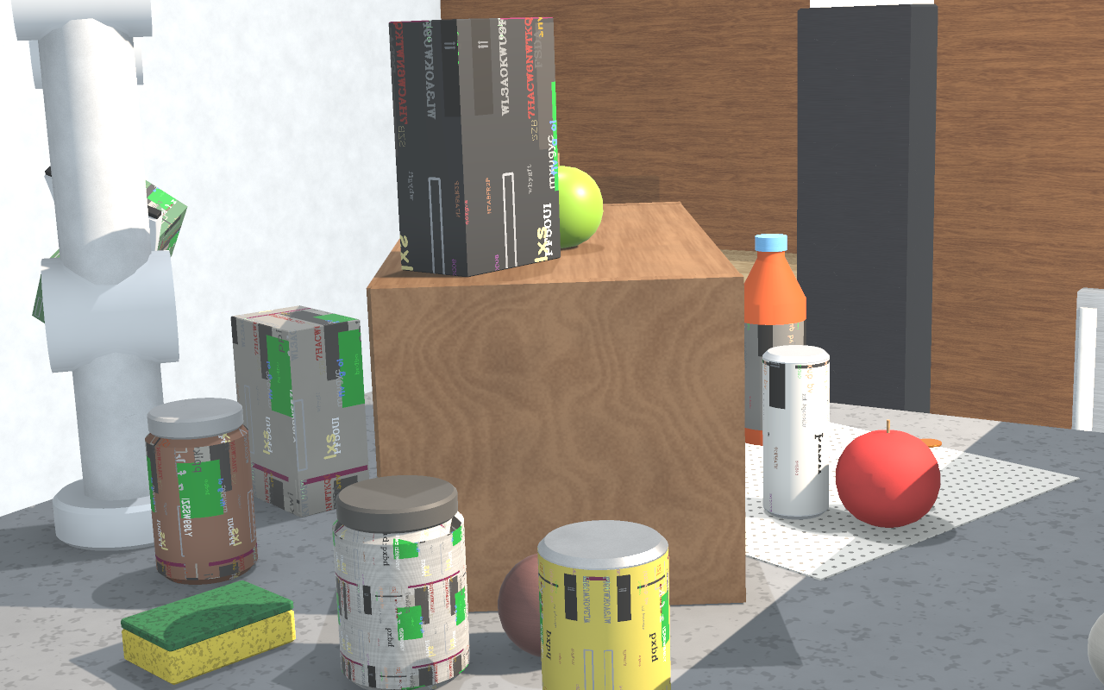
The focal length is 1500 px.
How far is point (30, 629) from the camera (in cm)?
103.5
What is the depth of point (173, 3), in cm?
387.6
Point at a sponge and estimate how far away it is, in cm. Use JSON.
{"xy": [208, 631], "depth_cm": 94.8}
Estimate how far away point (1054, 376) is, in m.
3.64
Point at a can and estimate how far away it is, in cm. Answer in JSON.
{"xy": [795, 431], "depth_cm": 118.8}
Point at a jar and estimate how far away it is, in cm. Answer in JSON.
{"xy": [201, 491], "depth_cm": 109.0}
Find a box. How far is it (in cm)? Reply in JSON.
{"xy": [301, 404], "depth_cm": 124.1}
